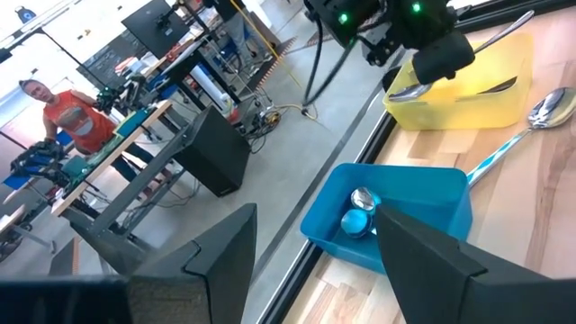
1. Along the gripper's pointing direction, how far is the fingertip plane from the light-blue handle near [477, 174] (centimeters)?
23.4
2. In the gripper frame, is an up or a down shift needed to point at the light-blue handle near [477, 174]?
down
